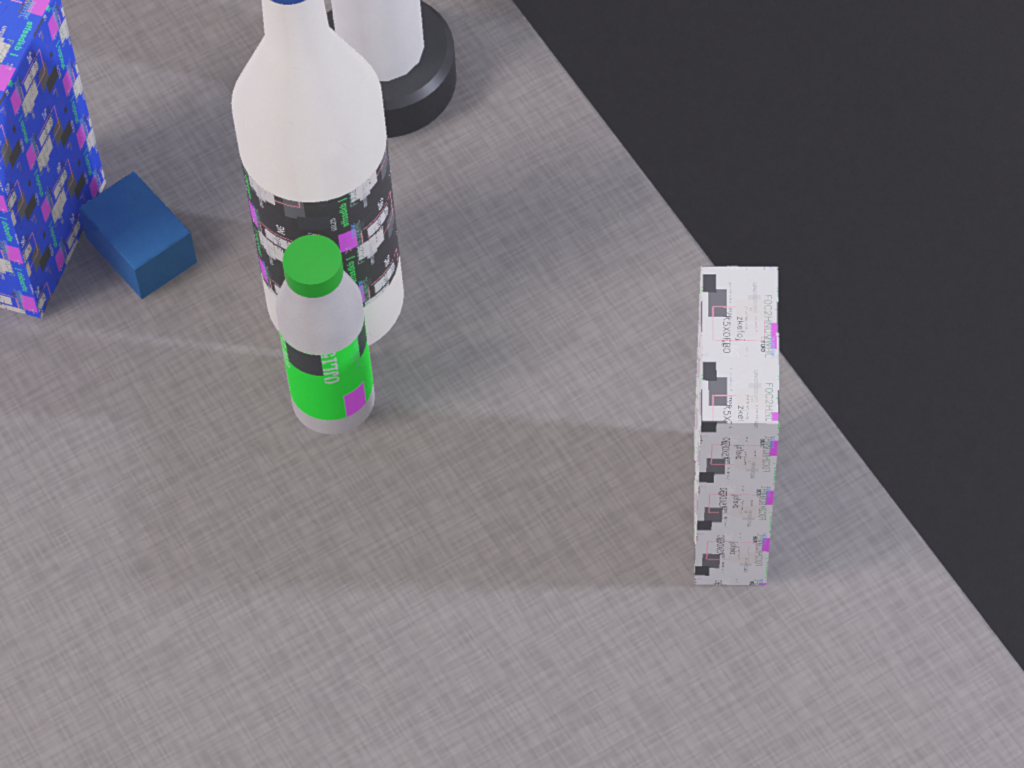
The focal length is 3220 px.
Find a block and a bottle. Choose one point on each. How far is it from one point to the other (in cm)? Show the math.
Block: at (138, 235), depth ≈ 177.3 cm
Bottle: at (324, 338), depth ≈ 165.8 cm
Gap in the image plane ≈ 12.4 cm
Depth gap = 177.3 - 165.8 = 11.5 cm
Distance = √(gap in the image plane² + depth gap²) = √(12.4² + 11.5²) = 16.9 cm
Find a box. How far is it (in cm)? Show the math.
Location: (735, 424)
Edges: (695, 425), (778, 426)
Span in pixels = √((778 - 695)² + (426 - 425)²) = 83 px
Physical span ≈ 4.0 cm
Depth = focal length · physical span / span in pixels = 3220 · 4.0 / 83 = 155.2 cm
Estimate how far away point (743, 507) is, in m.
1.614
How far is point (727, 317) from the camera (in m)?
1.571
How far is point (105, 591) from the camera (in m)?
1.698
